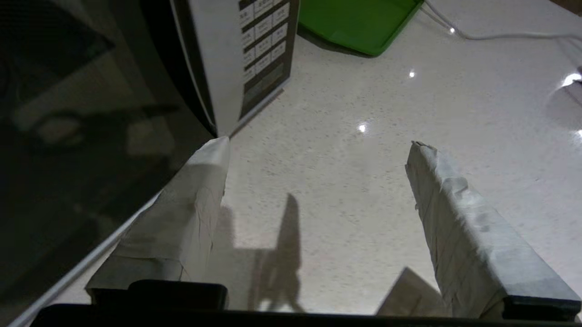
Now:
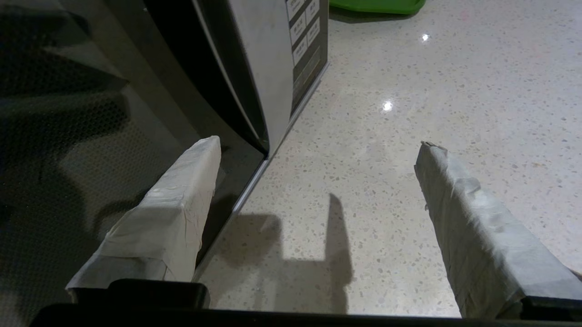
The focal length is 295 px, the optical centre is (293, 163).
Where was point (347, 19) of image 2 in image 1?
[321, 44]
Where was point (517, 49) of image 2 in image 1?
[445, 106]
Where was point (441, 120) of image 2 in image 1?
[369, 147]
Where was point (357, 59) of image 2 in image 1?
[318, 80]
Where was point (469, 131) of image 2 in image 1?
[387, 161]
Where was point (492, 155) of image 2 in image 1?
[398, 183]
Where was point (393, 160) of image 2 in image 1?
[322, 169]
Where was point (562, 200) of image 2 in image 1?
hidden
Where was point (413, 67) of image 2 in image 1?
[361, 99]
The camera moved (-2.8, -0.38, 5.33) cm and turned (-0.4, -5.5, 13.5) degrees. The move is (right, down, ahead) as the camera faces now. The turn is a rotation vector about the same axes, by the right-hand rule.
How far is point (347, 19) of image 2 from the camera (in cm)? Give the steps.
Same point in image 1: (321, 44)
Lens distortion: small
Corrected for the turn = (321, 44) rotated by (0.4, 5.5, -13.5) degrees = (320, 34)
Disparity in x = 320 - 347 = -27 px
Pixels from centre = 320 - 293 = 27 px
Depth = (focal length * move right - pixels from centre * move ahead) / disparity = (295 * (-2.8) - 27 * 5.33) / (-27) = (-826 - 143.91) / (-27) = -969.91 / (-27) = 35.9 cm
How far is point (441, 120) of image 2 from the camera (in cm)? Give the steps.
Same point in image 1: (369, 147)
Lens distortion: small
Corrected for the turn = (369, 147) rotated by (0.4, 5.5, -13.5) degrees = (394, 123)
Disparity in x = 394 - 441 = -47 px
Pixels from centre = 394 - 293 = 101 px
Depth = (focal length * move right - pixels from centre * move ahead) / disparity = (295 * (-2.8) - 101 * 5.33) / (-47) = (-826 - 538.33) / (-47) = -1364.33 / (-47) = 29.0 cm
